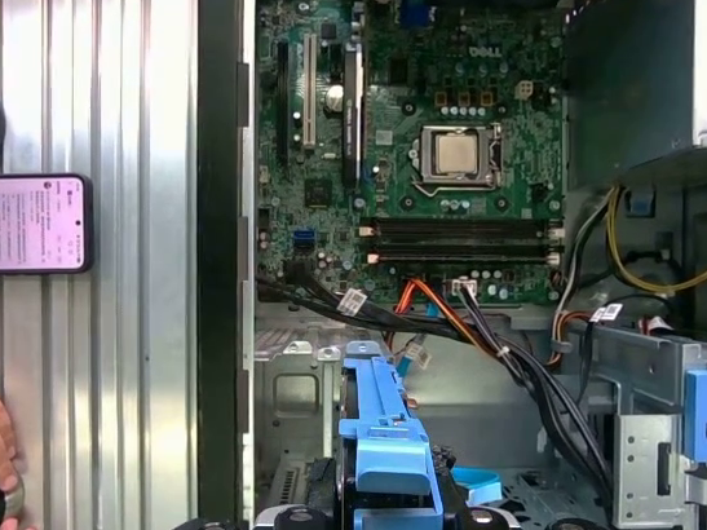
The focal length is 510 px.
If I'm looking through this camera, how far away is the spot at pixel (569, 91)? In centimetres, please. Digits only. 42.2
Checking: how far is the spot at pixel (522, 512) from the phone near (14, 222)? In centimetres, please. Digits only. 45.1
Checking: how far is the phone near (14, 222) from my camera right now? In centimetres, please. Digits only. 40.1
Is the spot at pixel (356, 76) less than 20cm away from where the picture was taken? No.
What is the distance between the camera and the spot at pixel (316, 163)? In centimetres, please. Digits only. 40.5
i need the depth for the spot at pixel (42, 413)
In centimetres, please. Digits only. 41.2
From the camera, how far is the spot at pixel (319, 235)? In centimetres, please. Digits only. 40.3
